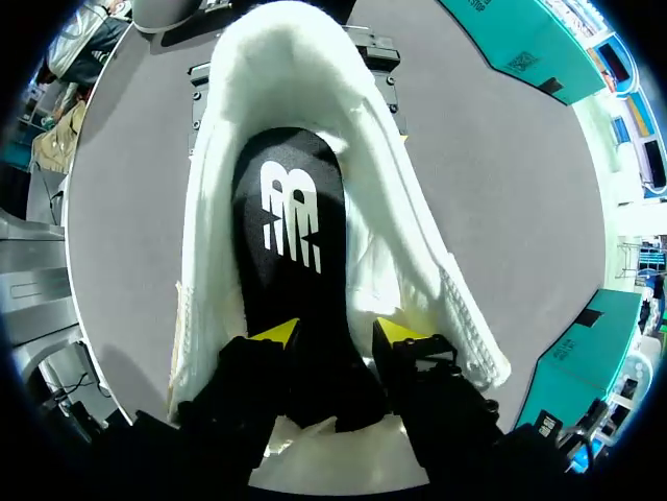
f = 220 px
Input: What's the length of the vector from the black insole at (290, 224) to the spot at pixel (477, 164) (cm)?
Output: 17.2 cm
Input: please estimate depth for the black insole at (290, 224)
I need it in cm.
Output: 10.9 cm
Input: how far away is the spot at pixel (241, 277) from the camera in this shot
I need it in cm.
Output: 10.8 cm
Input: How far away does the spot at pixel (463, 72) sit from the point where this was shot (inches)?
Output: 6.5 in
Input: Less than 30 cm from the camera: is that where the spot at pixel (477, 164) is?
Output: yes
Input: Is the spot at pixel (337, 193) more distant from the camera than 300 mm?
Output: no
